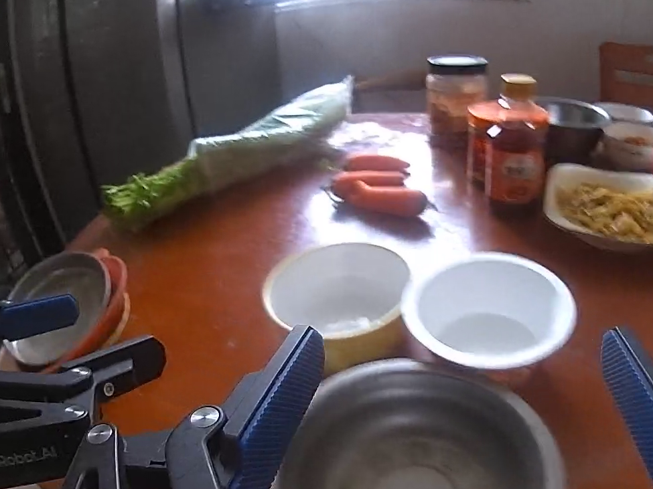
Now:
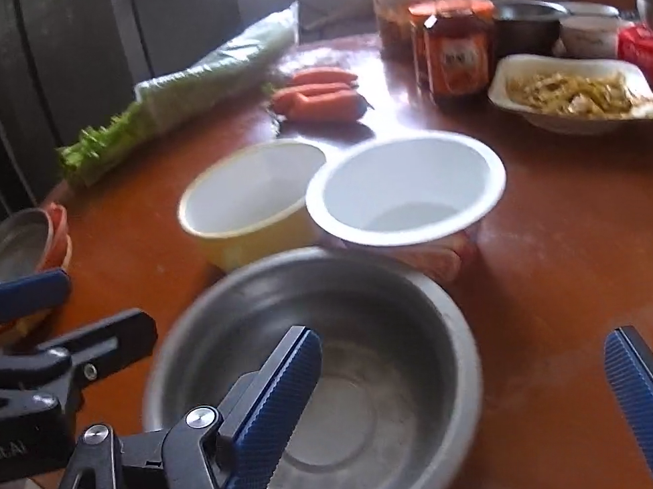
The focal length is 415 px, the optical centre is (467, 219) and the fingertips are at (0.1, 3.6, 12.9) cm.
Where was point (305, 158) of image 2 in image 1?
[379, 259]
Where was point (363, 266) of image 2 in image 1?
[460, 382]
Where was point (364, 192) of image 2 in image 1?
[450, 310]
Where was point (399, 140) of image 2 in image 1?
[476, 260]
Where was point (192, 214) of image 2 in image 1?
[276, 302]
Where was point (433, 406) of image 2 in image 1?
out of view
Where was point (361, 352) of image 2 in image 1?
[447, 447]
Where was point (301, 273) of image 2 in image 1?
[401, 382]
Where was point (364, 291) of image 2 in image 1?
[457, 401]
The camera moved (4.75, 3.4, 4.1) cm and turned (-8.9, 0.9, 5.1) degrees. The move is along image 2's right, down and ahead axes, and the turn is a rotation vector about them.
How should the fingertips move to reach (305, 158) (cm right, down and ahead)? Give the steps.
Same point in image 1: (379, 259)
Lens distortion: too large to triangulate
Depth ≈ 28.4 cm
Right of the camera ≈ -11.8 cm
Down from the camera ≈ -4.5 cm
Offset = (right, down, depth) − fingertips = (-11.8, -4.5, 28.4) − (0.1, 3.6, 12.9) = (-11.9, -8.1, 15.5) cm
Is that point where the fingertips would close? no
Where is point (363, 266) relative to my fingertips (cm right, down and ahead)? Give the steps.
Same point in image 1: (460, 382)
Lens distortion: small
With the camera's turn undone = (460, 382) rotated by (8.9, -0.9, -5.1) degrees = (465, 312)
Shift in x = 465 − 363 = 102 px
Pixels from centre = 465 − 467 = -2 px
Depth = (focal length × move right − pixels from centre × move ahead) / shift = (415 × 4.75 − (-2) × 4.1) / 102 = (1971.25 − (-8.2)) / 102 = 1979.45 / 102 = 19.4 cm
Right of the camera ≈ -5.0 cm
Down from the camera ≈ 2.3 cm
Offset = (right, down, depth) − fingertips = (-5.0, 2.3, 19.4) − (0.1, 3.6, 12.9) = (-5.1, -1.3, 6.5) cm
Is that point where the fingertips would close? no
